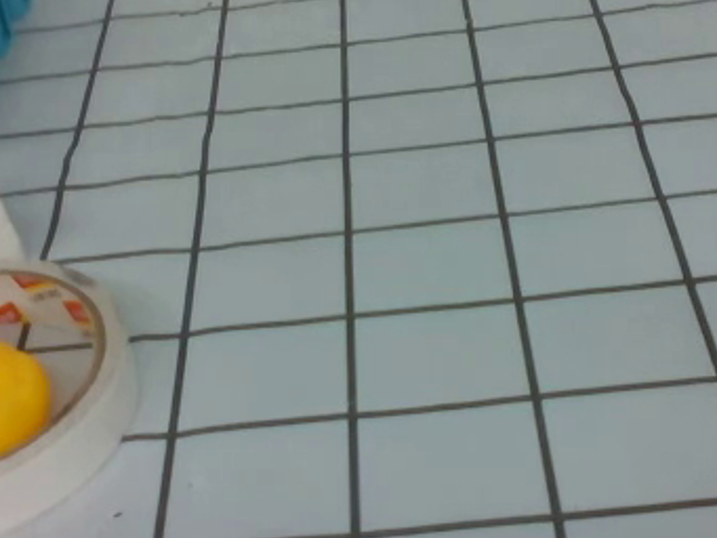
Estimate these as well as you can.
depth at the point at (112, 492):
30 cm.
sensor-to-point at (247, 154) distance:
40 cm.
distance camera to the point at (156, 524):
29 cm.
